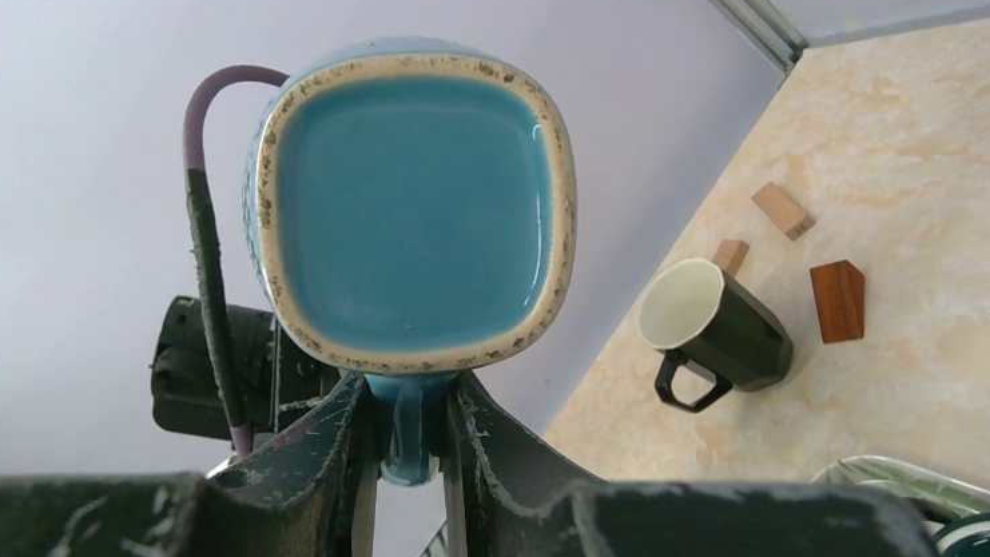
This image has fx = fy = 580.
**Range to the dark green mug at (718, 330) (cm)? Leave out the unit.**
43.7

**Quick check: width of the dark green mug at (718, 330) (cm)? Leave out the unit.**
9.5

